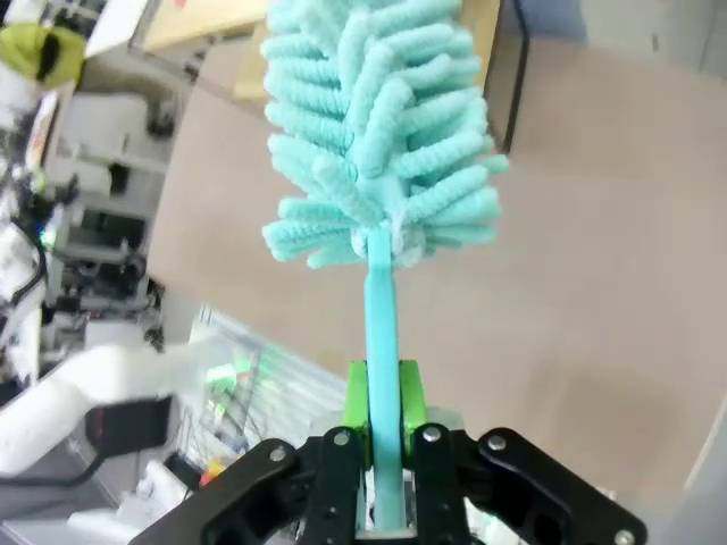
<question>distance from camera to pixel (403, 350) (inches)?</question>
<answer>about 23.4 inches</answer>
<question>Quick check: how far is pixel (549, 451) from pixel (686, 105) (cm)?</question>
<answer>about 51.4 centimeters</answer>
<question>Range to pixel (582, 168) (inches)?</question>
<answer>about 19.1 inches</answer>
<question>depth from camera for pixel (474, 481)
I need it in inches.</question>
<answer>about 3.8 inches</answer>
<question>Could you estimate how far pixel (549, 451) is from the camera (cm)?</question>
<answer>about 48.5 centimeters</answer>
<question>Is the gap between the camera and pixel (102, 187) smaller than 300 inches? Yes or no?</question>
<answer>yes</answer>
